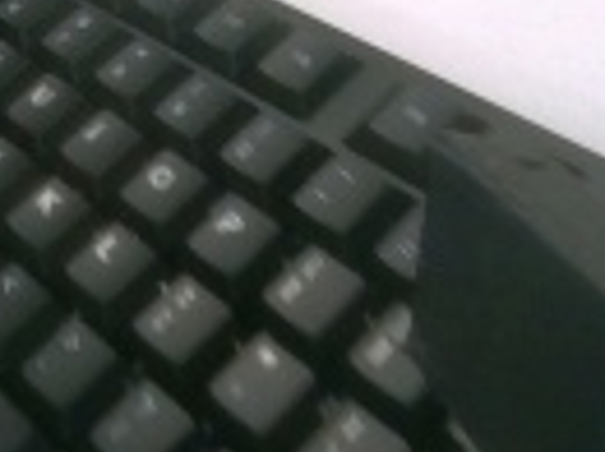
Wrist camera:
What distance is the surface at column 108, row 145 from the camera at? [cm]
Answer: ~20.4 cm
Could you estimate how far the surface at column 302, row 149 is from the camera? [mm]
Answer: ~199 mm
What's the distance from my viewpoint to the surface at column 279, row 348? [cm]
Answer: ~17.5 cm
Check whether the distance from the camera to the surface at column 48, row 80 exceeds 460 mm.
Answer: no
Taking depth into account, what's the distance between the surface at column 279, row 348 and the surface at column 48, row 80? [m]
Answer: ~0.085 m
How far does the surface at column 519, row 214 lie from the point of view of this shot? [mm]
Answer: ~87 mm
